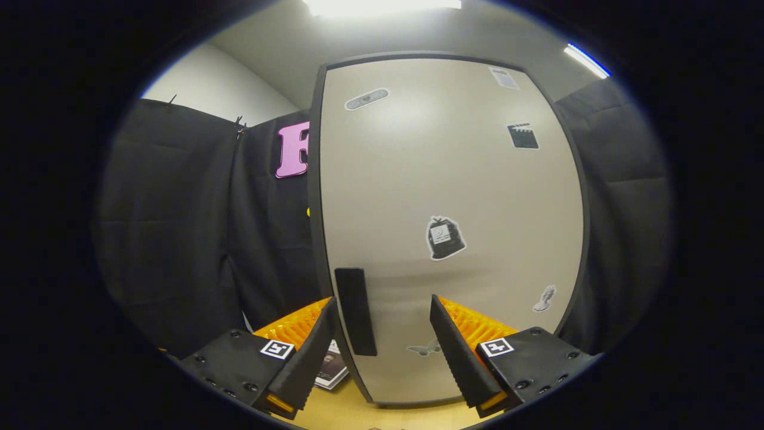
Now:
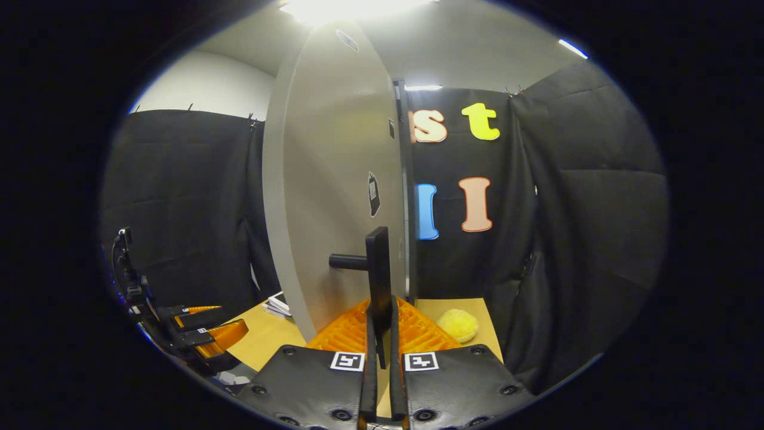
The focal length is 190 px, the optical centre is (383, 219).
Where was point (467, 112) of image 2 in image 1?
hidden
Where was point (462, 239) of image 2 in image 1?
hidden
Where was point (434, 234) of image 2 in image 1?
hidden
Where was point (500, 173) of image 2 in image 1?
hidden
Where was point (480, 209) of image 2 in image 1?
hidden
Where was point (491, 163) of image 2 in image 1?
hidden
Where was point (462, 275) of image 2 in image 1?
hidden
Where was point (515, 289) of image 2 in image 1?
hidden
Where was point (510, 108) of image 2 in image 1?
hidden
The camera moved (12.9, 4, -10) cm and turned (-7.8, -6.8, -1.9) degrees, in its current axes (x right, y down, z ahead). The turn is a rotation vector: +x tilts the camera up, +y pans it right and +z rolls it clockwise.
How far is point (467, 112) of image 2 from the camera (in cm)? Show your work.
Match in image 1: hidden, so can't triangulate
Depth ≈ 79.6 cm
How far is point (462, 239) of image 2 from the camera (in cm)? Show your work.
Match in image 1: hidden, so can't triangulate
Depth ≈ 87.9 cm
